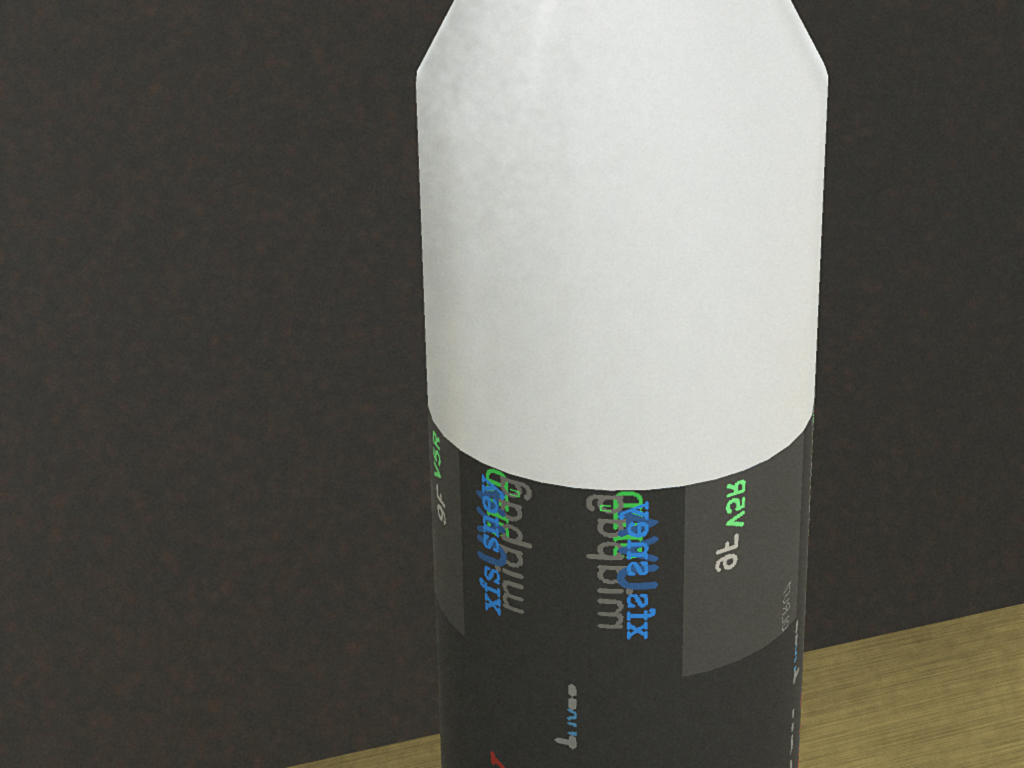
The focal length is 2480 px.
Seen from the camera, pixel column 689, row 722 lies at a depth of 55.9 cm.
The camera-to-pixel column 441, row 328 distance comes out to 53.8 cm.
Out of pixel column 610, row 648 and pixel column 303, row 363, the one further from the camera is pixel column 303, row 363.
